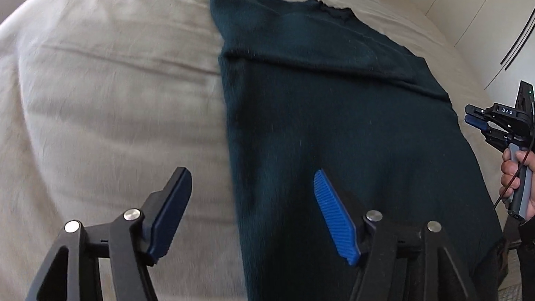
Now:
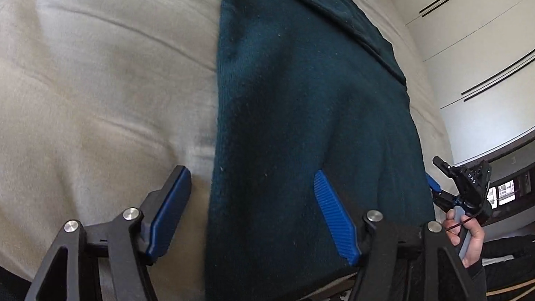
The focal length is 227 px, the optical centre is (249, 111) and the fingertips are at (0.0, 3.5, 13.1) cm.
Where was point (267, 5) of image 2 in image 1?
[279, 104]
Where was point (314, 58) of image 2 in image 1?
[346, 148]
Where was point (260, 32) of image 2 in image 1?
[278, 152]
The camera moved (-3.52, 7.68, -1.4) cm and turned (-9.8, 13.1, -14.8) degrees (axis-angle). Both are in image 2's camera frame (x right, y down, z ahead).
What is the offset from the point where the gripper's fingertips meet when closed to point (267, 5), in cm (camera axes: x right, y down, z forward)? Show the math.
Match in image 1: (279, 104)
Lens distortion: too large to triangulate
Depth by eye: about 23.3 cm
Right of the camera: about 2.0 cm
Down from the camera: about -11.8 cm
From the fingertips = (right, down, depth) - fingertips = (2.0, -11.8, 23.3) - (0.0, 3.5, 13.1) = (2.0, -15.3, 10.2) cm
Would the fingertips close on that exact spot? no
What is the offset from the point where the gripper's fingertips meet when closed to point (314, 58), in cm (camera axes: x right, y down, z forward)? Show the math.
Match in image 1: (346, 148)
Lens distortion: too large to triangulate
Depth by eye: about 24.5 cm
Right of the camera: about 7.3 cm
Down from the camera: about -5.9 cm
From the fingertips = (right, down, depth) - fingertips = (7.3, -5.9, 24.5) - (0.0, 3.5, 13.1) = (7.3, -9.4, 11.4) cm
Would the fingertips close on that exact spot? no
